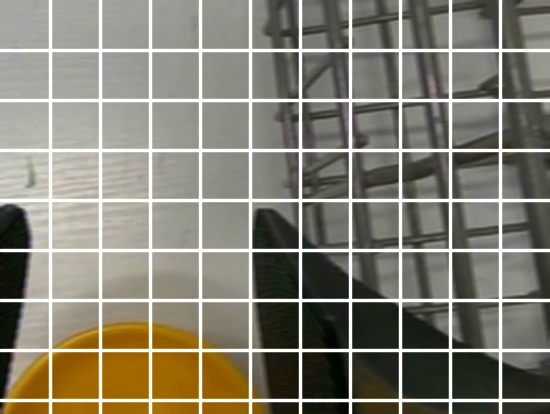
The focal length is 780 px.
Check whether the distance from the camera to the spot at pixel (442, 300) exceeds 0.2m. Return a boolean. True
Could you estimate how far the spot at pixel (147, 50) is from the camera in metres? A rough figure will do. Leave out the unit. 0.37
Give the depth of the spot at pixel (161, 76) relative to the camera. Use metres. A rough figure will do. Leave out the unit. 0.37
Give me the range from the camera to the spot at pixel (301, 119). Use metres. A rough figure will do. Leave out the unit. 0.36
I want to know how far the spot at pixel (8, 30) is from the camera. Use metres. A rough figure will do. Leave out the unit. 0.36
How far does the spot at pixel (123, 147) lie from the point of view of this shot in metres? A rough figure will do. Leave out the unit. 0.36
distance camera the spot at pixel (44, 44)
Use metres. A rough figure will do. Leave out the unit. 0.36
